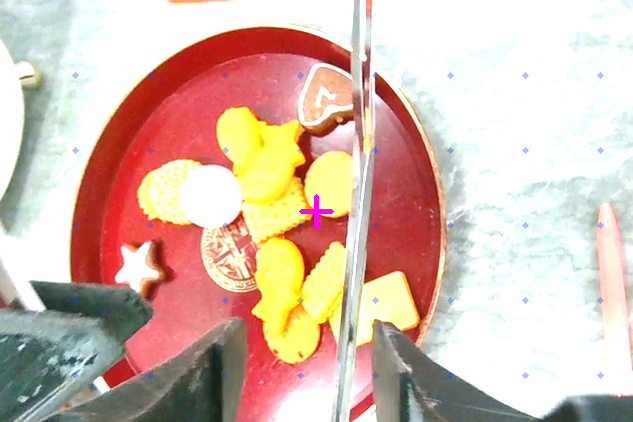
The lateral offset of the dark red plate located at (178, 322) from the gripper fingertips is 11.0 centimeters to the left.
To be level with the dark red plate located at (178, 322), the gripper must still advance 13.3 centimeters.
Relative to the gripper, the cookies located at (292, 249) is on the left.
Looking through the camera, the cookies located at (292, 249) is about 33.0 centimeters away.
